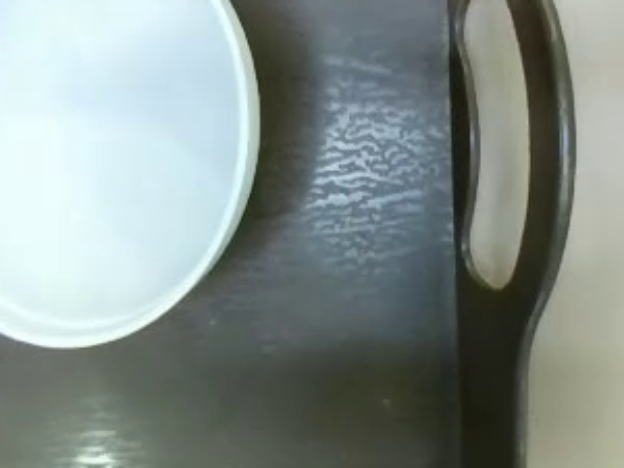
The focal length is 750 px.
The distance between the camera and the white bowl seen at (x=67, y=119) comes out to 20.2 cm.
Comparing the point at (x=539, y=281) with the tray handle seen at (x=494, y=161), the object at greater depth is the tray handle seen at (x=494, y=161).
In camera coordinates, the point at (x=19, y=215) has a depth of 20.2 cm.
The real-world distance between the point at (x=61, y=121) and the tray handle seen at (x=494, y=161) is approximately 12.4 cm.
